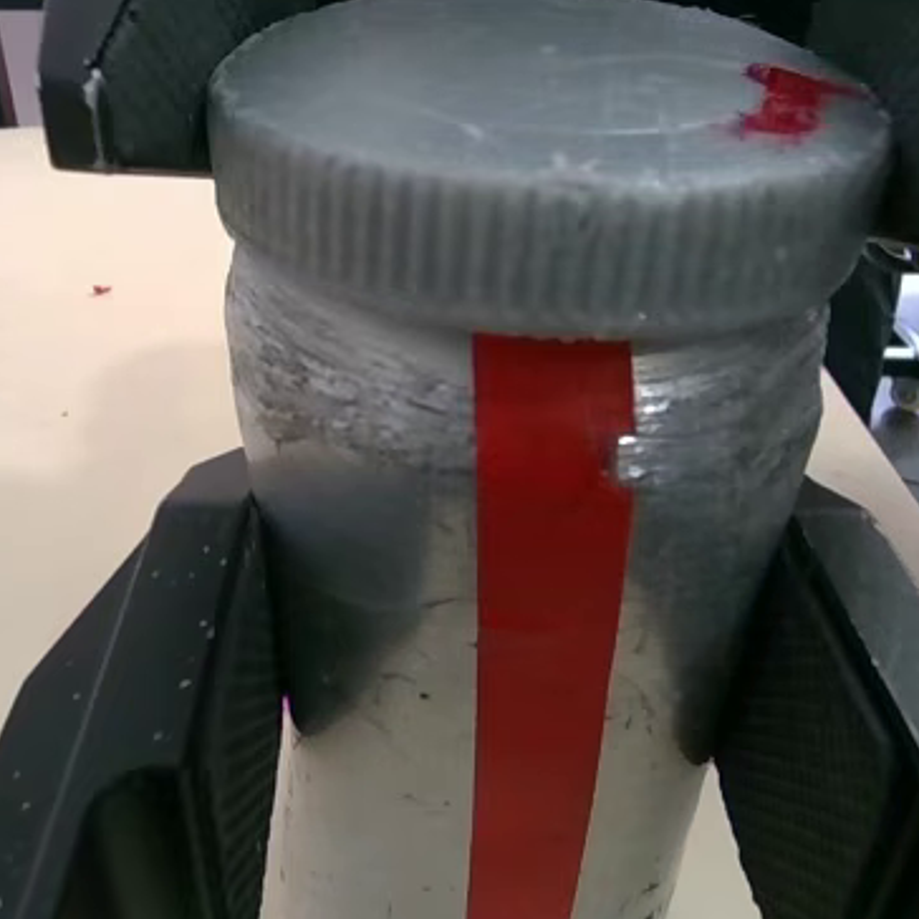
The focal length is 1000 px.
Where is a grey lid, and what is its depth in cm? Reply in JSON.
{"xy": [513, 160], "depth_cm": 5.6}
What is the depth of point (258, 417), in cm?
7.1
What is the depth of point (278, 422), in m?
0.07
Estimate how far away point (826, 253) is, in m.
0.06
